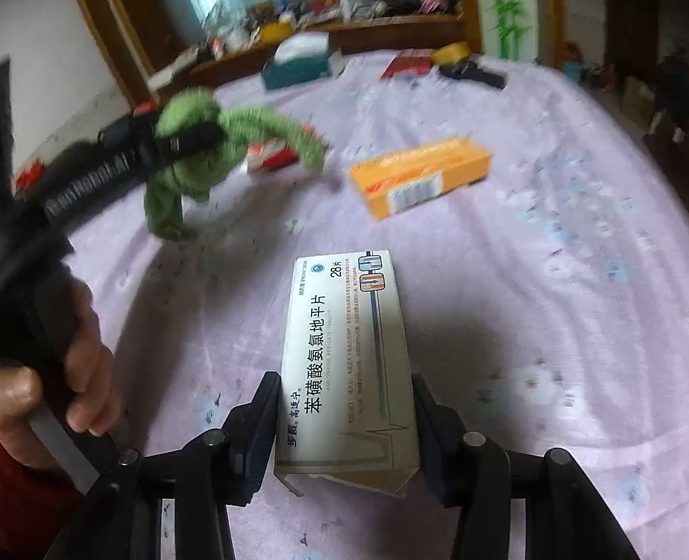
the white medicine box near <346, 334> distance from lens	127 millimetres
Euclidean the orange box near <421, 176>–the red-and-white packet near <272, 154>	151 millimetres
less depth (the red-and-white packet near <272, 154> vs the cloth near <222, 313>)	the cloth
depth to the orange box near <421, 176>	199 millimetres
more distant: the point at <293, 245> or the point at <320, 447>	the point at <293, 245>
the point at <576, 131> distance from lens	255 millimetres
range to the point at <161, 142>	111 millimetres
